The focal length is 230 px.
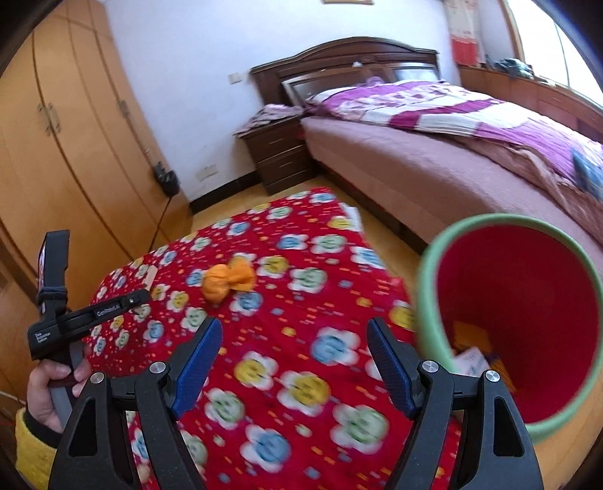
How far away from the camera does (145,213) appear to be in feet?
3.29

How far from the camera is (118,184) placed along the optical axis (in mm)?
798

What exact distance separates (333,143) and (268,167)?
1.926ft

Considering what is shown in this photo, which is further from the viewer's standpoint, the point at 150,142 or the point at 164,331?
the point at 150,142

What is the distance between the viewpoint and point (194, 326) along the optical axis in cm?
24.8

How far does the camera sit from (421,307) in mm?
158

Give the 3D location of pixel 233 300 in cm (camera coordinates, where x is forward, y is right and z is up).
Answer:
(26.0, -7.2, -4.9)

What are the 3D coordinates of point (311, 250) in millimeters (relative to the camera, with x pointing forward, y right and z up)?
(278, 18, 9)

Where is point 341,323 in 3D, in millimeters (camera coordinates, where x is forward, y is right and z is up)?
(196, 39, -57)

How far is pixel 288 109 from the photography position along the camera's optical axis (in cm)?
144.8

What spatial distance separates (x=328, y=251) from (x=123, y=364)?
31.4 centimetres

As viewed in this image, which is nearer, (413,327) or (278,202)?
(413,327)

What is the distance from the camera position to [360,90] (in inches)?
50.21

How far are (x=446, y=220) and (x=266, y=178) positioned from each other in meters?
1.30

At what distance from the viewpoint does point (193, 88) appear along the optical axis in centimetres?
130.4

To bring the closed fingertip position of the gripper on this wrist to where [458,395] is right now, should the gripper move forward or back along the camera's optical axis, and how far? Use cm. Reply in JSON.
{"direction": "back", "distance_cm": 7.3}

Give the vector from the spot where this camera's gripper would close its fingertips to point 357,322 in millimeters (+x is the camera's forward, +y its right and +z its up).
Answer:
(61, 52, -19)

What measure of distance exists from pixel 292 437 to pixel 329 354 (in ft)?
0.25

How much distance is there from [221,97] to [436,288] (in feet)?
6.28

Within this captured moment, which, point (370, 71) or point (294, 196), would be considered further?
point (370, 71)

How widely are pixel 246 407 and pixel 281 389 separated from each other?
0.115ft

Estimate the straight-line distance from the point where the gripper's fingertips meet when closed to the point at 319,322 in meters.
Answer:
0.08

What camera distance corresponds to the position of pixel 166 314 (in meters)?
0.28

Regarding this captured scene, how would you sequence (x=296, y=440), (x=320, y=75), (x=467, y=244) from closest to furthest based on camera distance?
(x=296, y=440), (x=467, y=244), (x=320, y=75)

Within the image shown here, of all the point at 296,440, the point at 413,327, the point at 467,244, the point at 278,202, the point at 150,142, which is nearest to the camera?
the point at 296,440

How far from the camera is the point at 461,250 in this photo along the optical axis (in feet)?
0.70

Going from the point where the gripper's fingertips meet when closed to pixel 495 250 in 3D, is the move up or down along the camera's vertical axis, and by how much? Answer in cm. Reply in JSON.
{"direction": "up", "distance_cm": 4.6}
